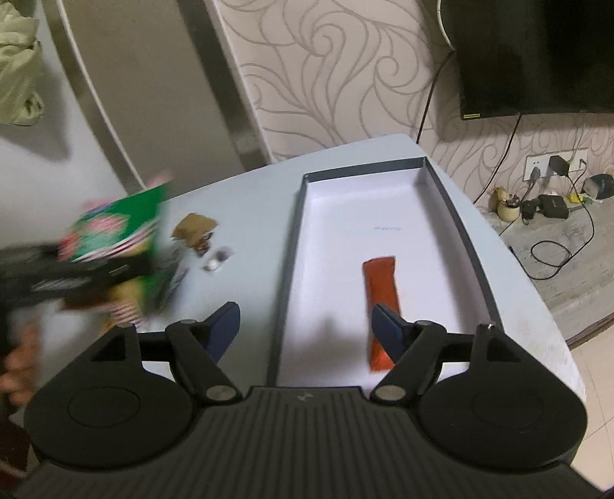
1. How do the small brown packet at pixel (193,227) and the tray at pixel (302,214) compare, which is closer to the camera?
The tray
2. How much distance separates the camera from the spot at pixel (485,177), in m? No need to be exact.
0.70 m
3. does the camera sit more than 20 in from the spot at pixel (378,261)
No
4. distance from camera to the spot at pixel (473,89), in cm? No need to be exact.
47 cm
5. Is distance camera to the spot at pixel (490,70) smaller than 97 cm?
Yes
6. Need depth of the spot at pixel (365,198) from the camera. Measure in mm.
379 mm
